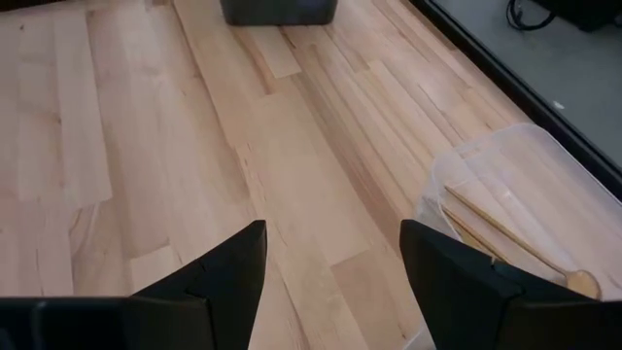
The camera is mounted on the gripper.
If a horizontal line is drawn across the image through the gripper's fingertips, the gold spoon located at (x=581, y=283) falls below it.
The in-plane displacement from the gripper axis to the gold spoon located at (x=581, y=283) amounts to 25.2 centimetres to the right and 14.7 centimetres down.
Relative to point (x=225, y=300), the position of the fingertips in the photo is higher.
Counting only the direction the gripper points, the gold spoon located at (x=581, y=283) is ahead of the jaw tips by 15.2 centimetres.
